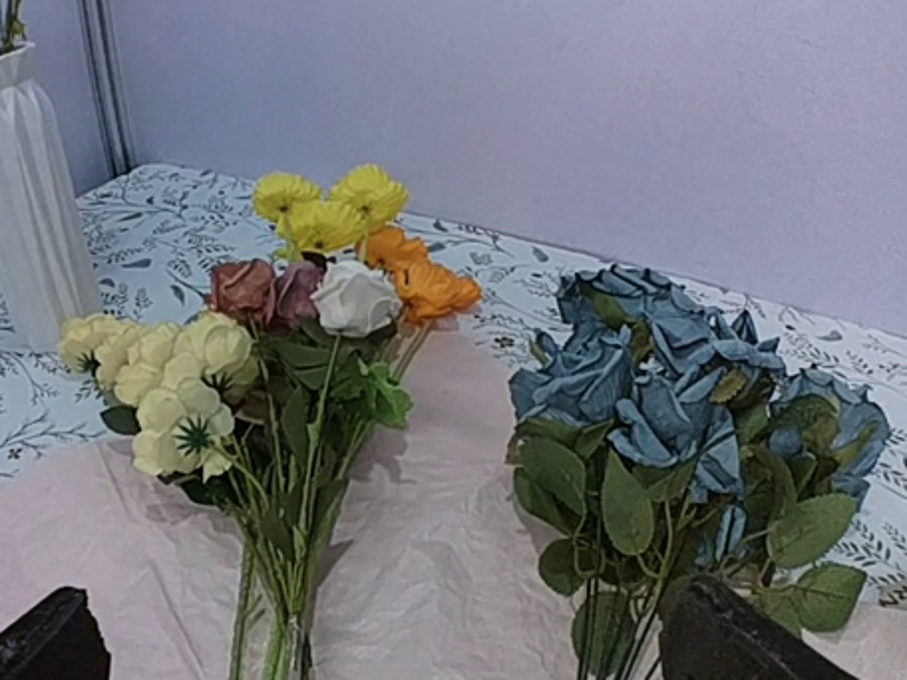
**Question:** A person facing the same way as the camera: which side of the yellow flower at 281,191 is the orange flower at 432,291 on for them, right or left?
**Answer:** right

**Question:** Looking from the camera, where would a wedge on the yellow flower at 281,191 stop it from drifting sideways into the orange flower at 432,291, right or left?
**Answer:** right

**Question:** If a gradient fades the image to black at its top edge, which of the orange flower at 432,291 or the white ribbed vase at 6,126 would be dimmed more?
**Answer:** the white ribbed vase

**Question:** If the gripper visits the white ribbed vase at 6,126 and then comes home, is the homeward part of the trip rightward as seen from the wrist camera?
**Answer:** yes

